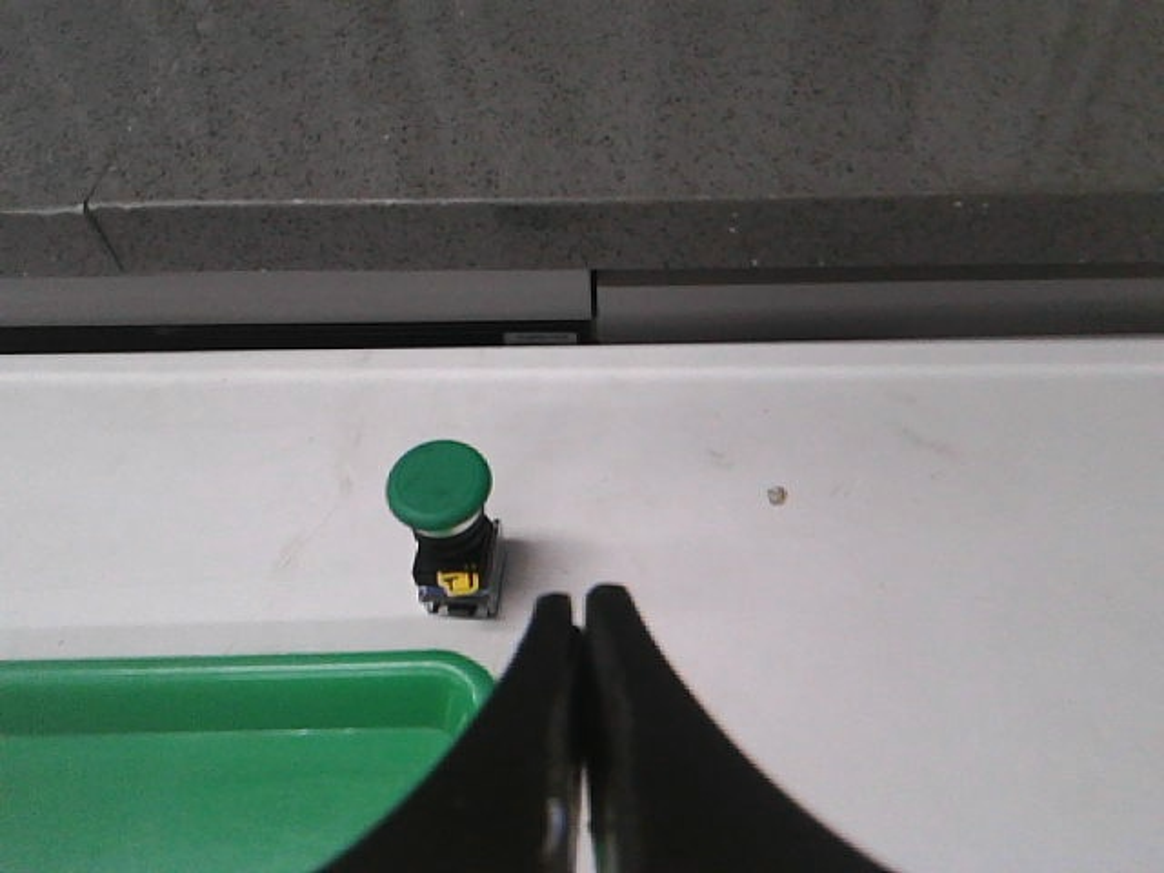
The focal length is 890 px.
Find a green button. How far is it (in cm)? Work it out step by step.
Pixel: (442, 481)
Opposite edges: (403, 521), (474, 450)
Size in pixels = sqrt((474 - 403)^2 + (521 - 450)^2) = 100 px
Real size: about 3.7 cm
Depth = focal length * real size / size in pixels = 890 * 3.7 / 100 = 32.9 cm
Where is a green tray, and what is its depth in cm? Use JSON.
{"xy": [168, 764], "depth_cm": 33.8}
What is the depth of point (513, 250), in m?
0.41
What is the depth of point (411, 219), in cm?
40.1
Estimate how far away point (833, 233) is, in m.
0.40
